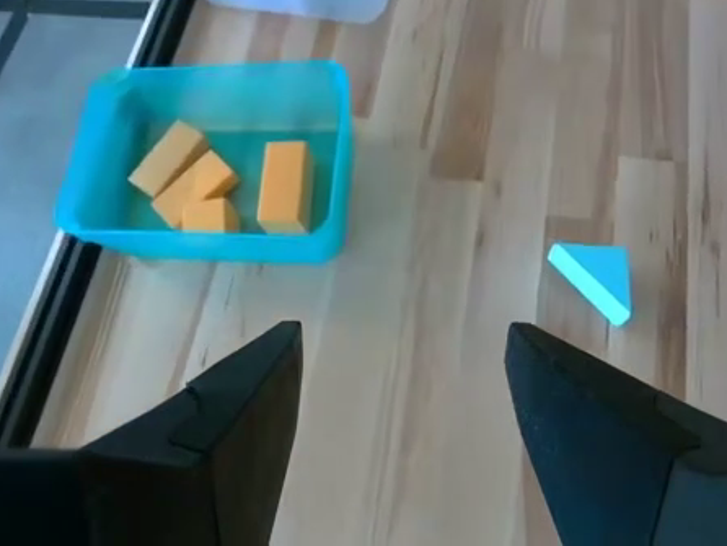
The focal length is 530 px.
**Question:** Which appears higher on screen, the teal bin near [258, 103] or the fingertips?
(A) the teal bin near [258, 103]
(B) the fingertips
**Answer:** A

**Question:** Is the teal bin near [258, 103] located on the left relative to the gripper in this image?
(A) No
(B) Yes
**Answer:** B

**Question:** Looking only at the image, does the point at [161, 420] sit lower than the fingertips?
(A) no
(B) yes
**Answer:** B

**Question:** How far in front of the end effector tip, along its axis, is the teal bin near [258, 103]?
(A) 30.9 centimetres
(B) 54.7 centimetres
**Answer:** A

